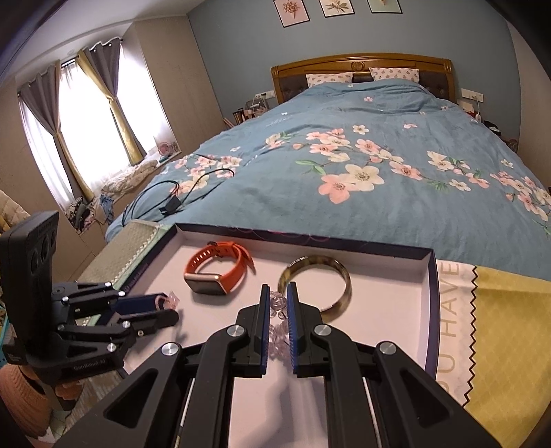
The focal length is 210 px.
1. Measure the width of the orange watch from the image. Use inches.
2.7
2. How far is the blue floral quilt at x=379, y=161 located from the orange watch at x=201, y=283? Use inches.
18.9
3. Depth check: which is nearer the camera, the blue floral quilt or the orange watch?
orange watch
